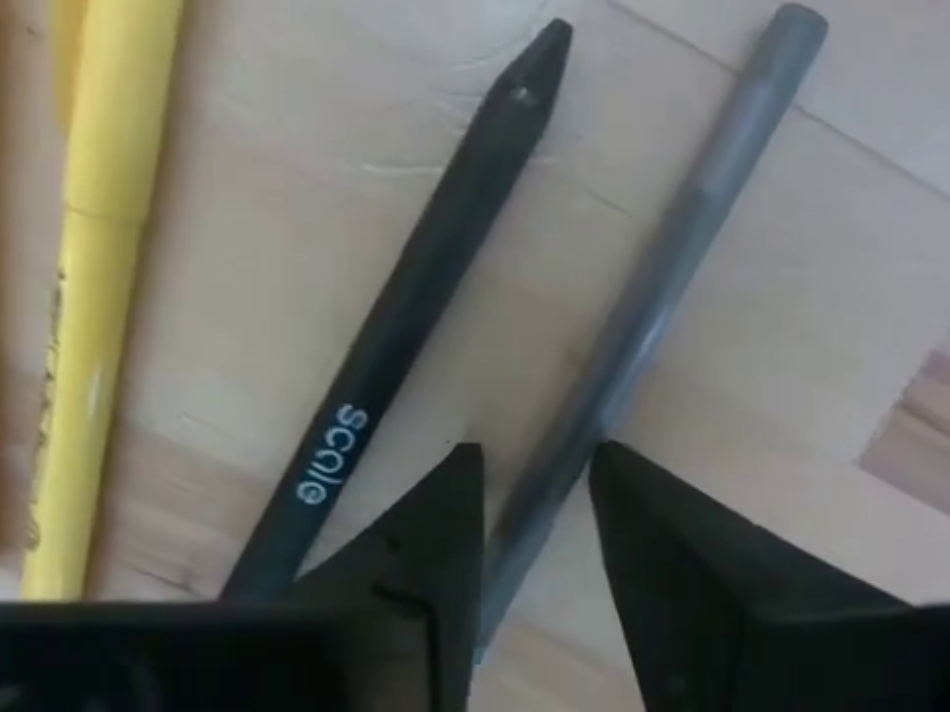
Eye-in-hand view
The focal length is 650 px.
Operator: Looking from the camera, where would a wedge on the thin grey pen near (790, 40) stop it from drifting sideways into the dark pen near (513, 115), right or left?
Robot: left
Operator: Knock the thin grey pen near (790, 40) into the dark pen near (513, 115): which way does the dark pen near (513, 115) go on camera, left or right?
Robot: left
